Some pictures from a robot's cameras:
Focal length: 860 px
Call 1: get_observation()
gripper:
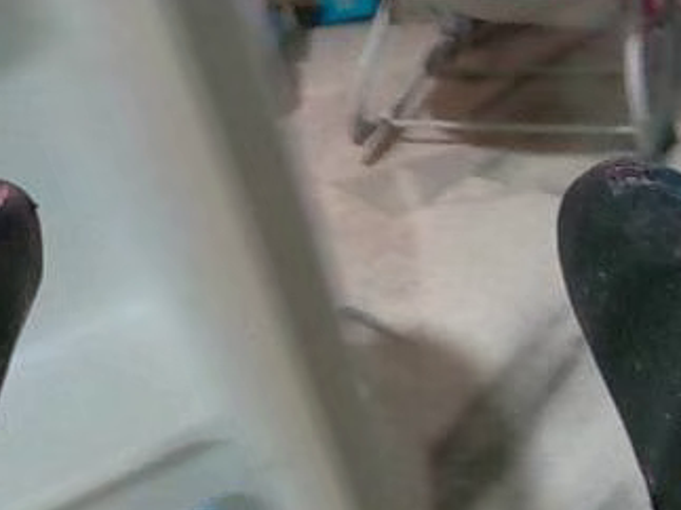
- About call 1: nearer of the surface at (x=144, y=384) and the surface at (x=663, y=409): The surface at (x=663, y=409).
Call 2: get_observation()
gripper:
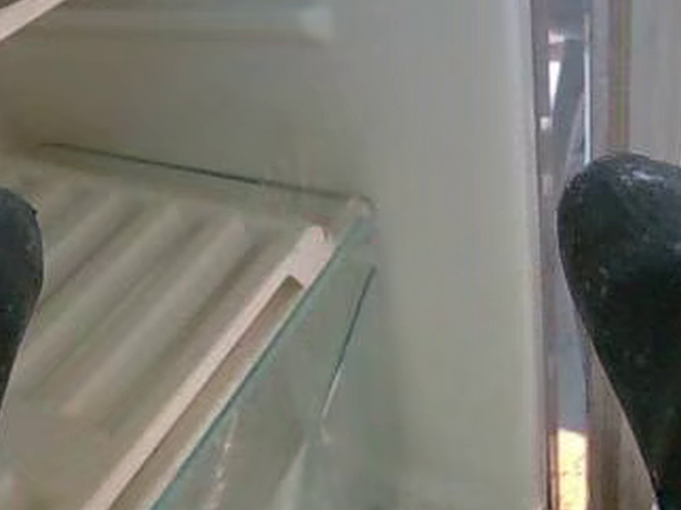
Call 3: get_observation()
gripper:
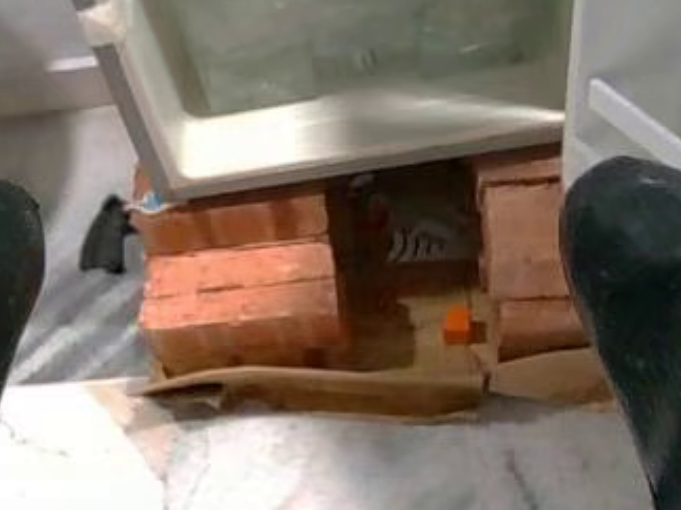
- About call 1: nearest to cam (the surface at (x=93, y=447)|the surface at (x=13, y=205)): The surface at (x=13, y=205).
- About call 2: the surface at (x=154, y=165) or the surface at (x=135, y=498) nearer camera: The surface at (x=135, y=498).
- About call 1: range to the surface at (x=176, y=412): 30 cm.
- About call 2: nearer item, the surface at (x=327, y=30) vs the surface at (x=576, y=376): The surface at (x=327, y=30).
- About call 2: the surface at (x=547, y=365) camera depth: 45 cm.
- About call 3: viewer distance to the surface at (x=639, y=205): 9 cm.
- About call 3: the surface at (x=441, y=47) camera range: 84 cm.
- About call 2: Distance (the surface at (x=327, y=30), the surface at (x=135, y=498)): 21 cm.
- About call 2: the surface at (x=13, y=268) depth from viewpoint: 9 cm.
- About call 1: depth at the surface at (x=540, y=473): 96 cm.
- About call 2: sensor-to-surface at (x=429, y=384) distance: 49 cm.
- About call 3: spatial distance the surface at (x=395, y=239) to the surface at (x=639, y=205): 93 cm.
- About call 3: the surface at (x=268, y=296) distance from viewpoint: 86 cm.
